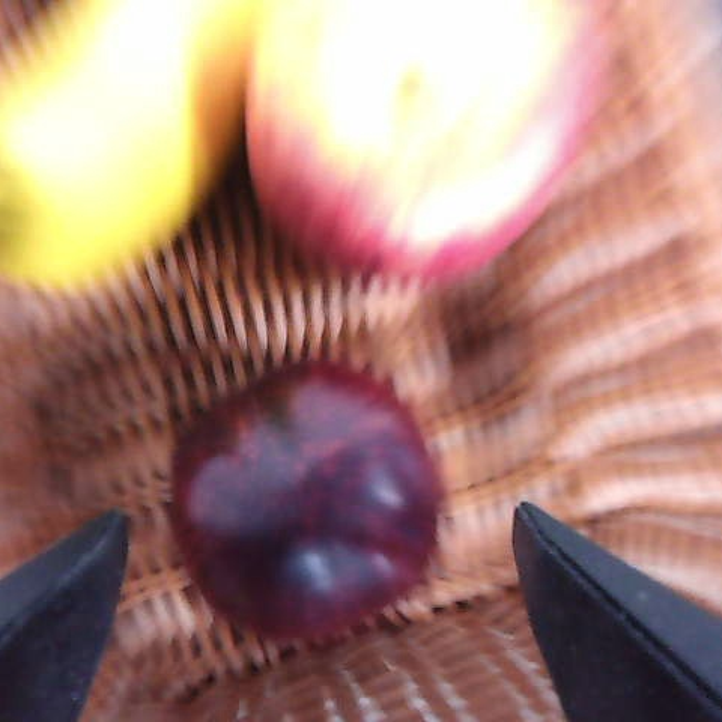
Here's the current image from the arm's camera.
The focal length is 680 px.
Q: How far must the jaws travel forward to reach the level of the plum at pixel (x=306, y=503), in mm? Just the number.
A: 9
